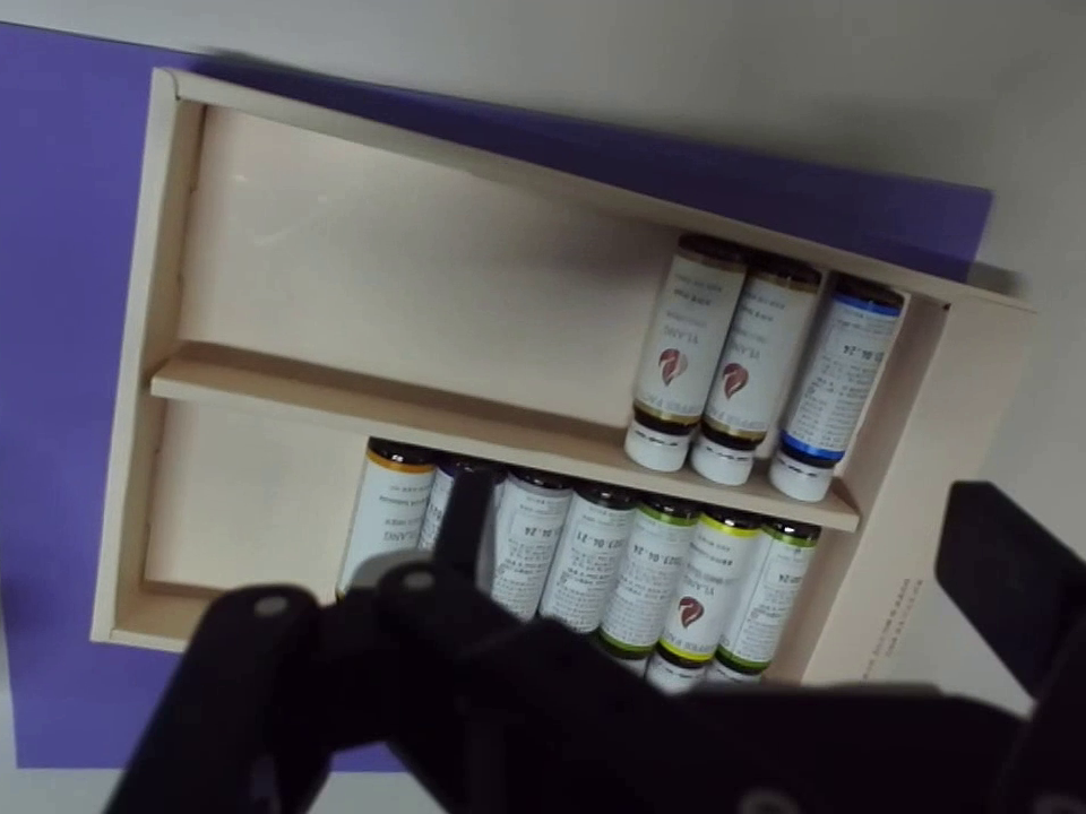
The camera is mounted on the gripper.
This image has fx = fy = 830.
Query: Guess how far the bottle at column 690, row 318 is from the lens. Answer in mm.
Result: It's 266 millimeters away.
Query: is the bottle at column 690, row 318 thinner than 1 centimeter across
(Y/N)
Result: N
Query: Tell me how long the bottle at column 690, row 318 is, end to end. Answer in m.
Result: 0.079 meters.
